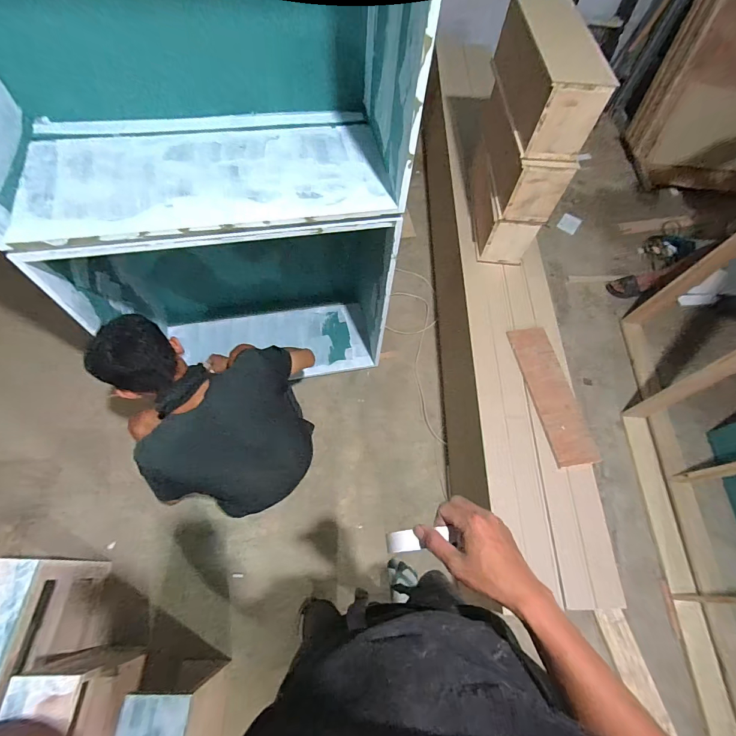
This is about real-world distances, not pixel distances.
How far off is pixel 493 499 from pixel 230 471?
0.83 meters

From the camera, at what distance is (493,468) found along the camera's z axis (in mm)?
1136

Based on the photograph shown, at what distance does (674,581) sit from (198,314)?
91.08 inches

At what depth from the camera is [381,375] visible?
5.872 feet

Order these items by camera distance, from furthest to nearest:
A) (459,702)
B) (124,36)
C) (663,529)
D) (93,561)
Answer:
(663,529) → (93,561) → (124,36) → (459,702)

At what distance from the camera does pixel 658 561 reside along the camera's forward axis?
142.2 cm

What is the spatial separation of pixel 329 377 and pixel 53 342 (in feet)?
4.14

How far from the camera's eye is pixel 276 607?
1333 millimetres

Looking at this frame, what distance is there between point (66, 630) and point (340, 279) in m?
1.70

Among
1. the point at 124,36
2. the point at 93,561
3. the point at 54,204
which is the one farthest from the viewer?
the point at 93,561

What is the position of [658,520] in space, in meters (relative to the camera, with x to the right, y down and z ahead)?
(1.226, 0.645, 1.517)

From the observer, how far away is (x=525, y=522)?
3.473ft

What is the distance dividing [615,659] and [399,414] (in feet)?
3.87

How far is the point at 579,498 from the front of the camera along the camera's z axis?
1091mm

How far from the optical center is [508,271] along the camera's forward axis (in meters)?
1.53

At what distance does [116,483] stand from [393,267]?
4.595 ft

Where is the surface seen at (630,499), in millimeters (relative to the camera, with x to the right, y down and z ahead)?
(1125, 567, 1544)

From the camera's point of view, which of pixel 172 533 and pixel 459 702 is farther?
pixel 172 533

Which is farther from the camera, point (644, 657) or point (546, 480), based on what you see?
point (644, 657)

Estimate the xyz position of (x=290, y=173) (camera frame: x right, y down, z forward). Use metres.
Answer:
(-0.205, -0.513, 1.013)

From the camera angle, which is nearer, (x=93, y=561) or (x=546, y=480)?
(x=546, y=480)

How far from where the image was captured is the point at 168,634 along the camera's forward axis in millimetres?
1259

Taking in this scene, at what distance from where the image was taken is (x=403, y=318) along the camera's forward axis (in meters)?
1.92
